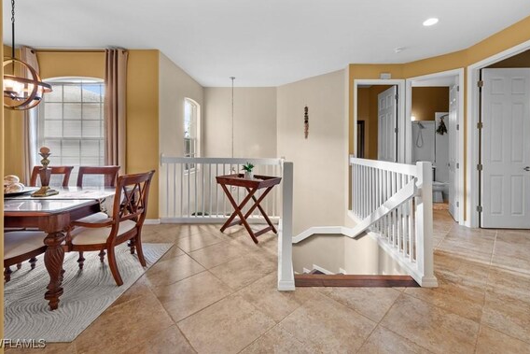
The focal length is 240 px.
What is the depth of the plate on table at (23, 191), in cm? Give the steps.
Edge pixels: (3, 194), (36, 189)
Actual span ≈ 31.6 cm
Apparent span = √((36 - 3)² + (194 - 189)²) = 33 px
Depth = focal length × actual span / apparent span = 240 × 31.6 / 33 = 229.8 cm
